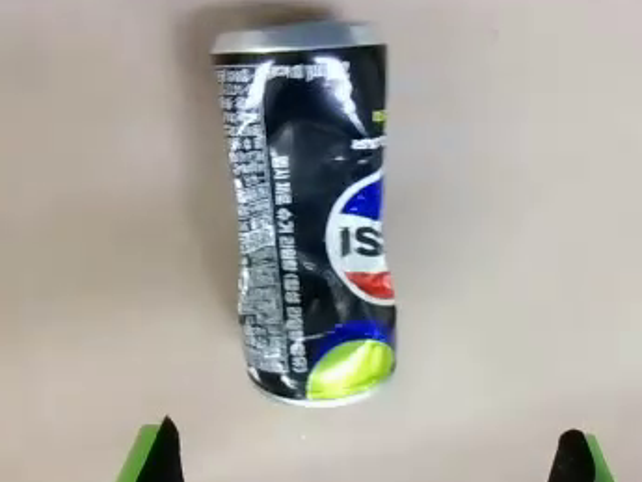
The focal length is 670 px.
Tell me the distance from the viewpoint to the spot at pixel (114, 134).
Looks like 7.3 inches.

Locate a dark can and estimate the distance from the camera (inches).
(304, 213), 6.9 inches

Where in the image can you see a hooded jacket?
This image doesn't seem to have a hooded jacket in it.

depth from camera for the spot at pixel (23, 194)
Close to 7.0 inches.

